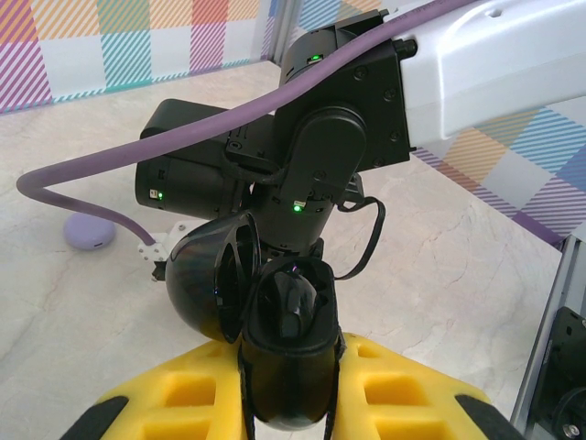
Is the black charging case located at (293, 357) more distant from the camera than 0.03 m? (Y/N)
Y
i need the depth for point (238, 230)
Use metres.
~0.089 m
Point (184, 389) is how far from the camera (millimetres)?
~68 mm
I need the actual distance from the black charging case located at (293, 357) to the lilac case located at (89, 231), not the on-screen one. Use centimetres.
~37.8 cm
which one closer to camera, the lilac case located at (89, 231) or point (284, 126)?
point (284, 126)
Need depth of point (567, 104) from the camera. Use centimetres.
~57.9 cm
